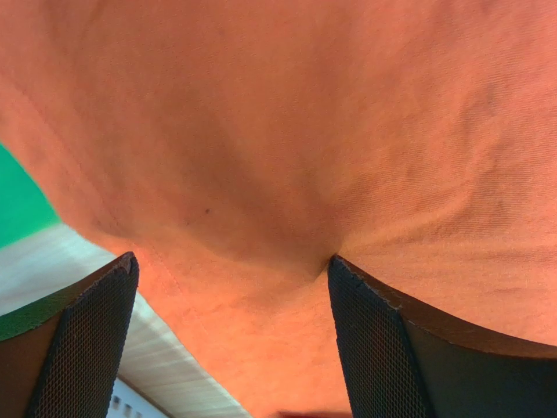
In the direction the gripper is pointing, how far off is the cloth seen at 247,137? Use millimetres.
Approx. 15 mm.
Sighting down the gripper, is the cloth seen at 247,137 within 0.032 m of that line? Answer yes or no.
No.
